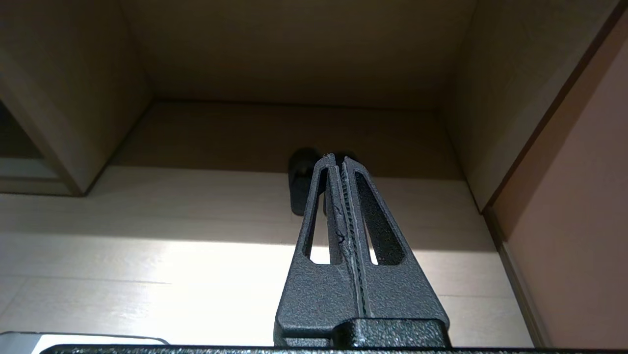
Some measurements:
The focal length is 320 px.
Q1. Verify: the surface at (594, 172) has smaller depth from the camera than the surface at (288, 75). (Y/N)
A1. Y.

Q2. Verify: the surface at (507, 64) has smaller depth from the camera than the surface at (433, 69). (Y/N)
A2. Y.

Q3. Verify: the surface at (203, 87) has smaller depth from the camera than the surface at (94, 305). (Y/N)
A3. N.

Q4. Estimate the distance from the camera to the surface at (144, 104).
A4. Around 122.4 centimetres.

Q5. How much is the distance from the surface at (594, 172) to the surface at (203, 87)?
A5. Around 121.6 centimetres.

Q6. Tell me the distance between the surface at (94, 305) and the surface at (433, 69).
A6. Around 125.7 centimetres.

